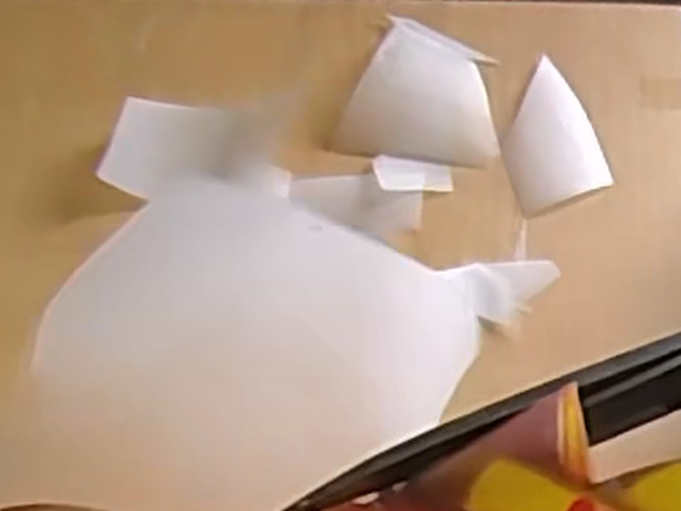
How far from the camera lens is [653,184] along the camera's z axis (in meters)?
0.340

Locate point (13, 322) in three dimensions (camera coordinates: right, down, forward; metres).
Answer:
(-0.090, 0.018, 0.334)

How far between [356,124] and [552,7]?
0.080m

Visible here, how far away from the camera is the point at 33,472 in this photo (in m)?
0.232

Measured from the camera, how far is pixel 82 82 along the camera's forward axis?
1.198 ft

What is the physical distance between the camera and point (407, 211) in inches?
13.36

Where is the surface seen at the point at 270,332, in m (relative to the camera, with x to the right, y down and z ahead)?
(-0.014, 0.016, 0.243)

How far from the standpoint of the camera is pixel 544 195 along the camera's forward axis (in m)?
0.341

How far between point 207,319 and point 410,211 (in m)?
0.112

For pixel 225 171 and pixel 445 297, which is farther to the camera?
pixel 225 171

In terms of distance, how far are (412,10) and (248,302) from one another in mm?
161

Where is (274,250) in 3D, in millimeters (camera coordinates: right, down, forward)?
(-14, -1, 251)

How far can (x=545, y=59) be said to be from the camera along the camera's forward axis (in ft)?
1.168

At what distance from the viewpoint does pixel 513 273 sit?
13.01 inches

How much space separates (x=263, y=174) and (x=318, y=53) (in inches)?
1.85

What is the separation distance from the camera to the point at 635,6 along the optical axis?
0.369 meters

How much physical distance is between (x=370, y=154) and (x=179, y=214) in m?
0.110

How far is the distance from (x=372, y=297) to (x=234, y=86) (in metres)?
0.136

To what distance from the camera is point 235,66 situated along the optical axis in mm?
366

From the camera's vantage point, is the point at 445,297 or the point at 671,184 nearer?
the point at 445,297
